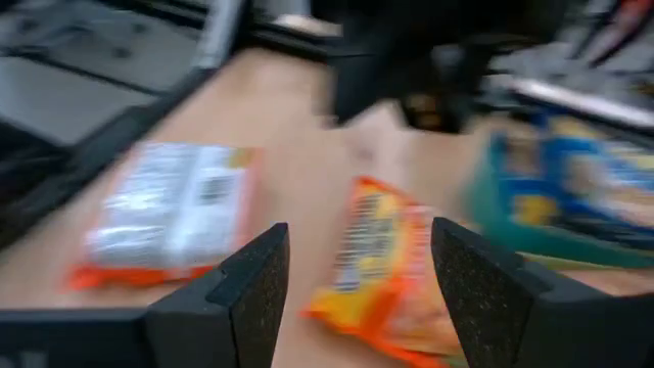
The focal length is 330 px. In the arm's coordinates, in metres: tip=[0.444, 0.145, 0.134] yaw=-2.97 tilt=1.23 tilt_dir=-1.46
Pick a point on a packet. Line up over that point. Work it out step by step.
Packet: pixel (386, 268)
Where the gripper would land: below the image
Offset right in the image: about 0.050 m
Offset up in the image: about 0.067 m
Image right, in the arm's axes = (cos(yaw), sin(yaw)) = (cos(-2.97), sin(-2.97)) = (-0.985, -0.171)
Image up, in the arm's axes = (-sin(yaw), cos(yaw)) = (0.171, -0.985)
Move = offset right * image right + offset up * image up = 0.050 * (-0.985, -0.171) + 0.067 * (0.171, -0.985) = (-0.038, -0.075) m
New position = tip + move = (0.444, 0.145) + (-0.038, -0.075) = (0.406, 0.070) m
Length of the move = sqrt((-0.038)^2 + (-0.075)^2) = 0.084 m
Already lined up (within 0.02 m)? 0.084 >= 0.02, so no
